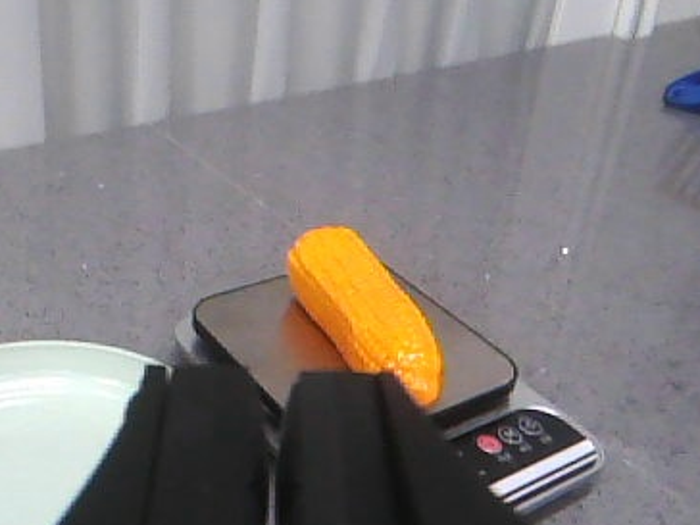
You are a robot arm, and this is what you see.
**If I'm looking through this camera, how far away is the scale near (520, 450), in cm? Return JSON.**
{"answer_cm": 47.0}

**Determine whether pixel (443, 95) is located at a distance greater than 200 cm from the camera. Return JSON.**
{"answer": false}

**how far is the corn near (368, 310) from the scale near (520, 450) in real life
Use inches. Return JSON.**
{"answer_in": 3.9}

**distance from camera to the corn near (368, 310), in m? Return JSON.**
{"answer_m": 0.472}

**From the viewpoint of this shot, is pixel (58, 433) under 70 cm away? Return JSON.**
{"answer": true}

